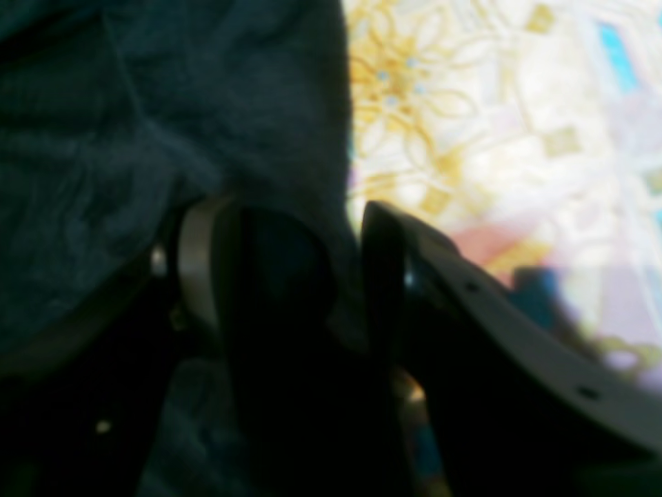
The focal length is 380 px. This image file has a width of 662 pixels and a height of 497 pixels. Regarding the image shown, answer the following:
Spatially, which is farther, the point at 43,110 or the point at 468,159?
the point at 43,110

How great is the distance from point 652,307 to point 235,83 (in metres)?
0.130

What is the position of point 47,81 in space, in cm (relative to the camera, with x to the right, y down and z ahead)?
(-12.4, -7.3, 15.2)

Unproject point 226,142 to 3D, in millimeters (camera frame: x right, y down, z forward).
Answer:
(-34, -35, 121)

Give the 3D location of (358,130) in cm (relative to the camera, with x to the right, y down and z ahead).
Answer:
(0.8, -3.6, 11.9)

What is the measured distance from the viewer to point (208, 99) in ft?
0.409

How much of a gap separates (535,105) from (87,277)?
165 millimetres

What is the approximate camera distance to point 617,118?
100mm

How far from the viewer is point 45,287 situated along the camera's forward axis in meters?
0.153

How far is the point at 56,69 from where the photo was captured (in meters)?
0.151

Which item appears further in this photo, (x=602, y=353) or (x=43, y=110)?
(x=43, y=110)

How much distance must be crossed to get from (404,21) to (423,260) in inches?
3.09

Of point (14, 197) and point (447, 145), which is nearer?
point (447, 145)

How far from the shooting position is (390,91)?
0.118 metres

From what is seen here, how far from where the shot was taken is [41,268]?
6.04 inches

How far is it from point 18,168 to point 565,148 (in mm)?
209

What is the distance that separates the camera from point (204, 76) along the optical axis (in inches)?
4.94

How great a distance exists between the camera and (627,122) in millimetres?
99

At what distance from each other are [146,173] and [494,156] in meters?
0.116

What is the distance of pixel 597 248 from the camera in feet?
0.332
